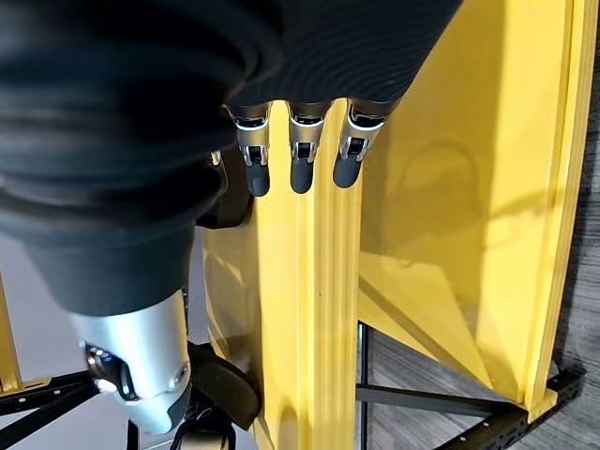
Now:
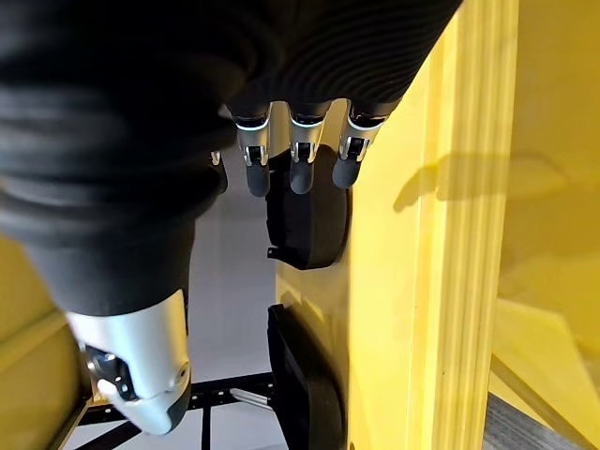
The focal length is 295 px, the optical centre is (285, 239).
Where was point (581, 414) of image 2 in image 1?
[458, 345]
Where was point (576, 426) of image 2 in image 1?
[455, 355]
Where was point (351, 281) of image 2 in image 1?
[258, 237]
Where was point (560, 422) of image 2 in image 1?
[443, 354]
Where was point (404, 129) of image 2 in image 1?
hidden
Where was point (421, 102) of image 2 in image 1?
hidden
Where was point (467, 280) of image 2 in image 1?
[334, 216]
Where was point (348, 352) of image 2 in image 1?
[259, 301]
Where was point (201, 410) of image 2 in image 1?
hidden
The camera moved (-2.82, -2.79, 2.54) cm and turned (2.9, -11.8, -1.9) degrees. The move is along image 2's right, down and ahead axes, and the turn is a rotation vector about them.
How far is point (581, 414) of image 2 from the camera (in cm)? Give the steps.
Match in image 1: (458, 345)
Lens distortion: too large to triangulate
Depth: about 40.8 cm
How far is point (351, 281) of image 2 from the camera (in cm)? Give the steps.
Match in image 1: (258, 237)
Lens distortion: small
Corrected for the turn = (258, 237) rotated by (-2.9, 11.8, 1.9) degrees = (319, 252)
Disparity in x = 319 - 351 = -32 px
Pixels from centre = 319 - 285 = 34 px
Depth = (focal length * move right - pixels from centre * move ahead) / disparity = (295 * (-2.82) - 34 * 2.54) / (-32) = (-831.9 - 86.36) / (-32) = -918.26 / (-32) = 28.7 cm
